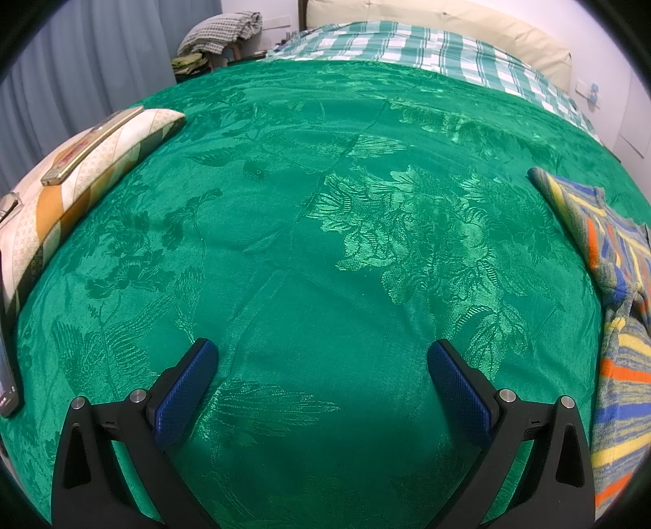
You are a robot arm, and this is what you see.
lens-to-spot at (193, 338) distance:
0.100 meters
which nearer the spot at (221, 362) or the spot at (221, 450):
the spot at (221, 450)
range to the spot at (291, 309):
0.106 meters
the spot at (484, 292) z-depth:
0.106 meters
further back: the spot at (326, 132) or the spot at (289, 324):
the spot at (326, 132)
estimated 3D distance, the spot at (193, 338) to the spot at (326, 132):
0.194 meters
